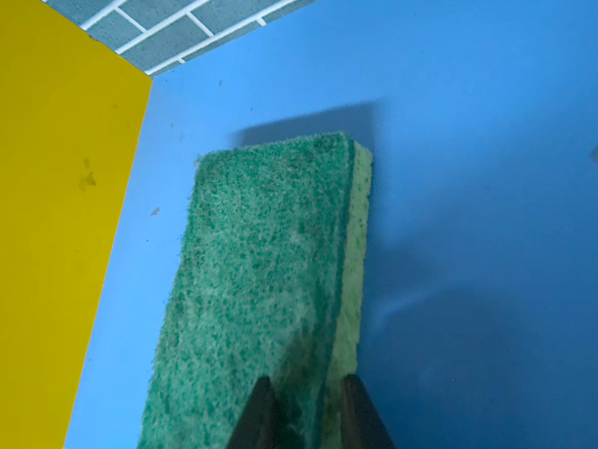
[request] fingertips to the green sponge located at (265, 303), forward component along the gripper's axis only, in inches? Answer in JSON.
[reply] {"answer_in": 0.7}
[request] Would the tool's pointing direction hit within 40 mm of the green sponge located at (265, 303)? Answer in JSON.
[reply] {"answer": true}
